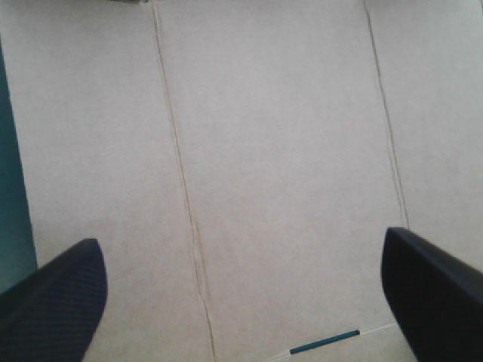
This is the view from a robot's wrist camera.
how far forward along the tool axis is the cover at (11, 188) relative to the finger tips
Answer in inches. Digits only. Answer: 5.3
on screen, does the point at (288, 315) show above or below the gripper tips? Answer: below
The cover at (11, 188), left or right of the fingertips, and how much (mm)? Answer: left: 155
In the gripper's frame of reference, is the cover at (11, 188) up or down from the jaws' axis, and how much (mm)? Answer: down: 36
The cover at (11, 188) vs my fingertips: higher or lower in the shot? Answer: higher
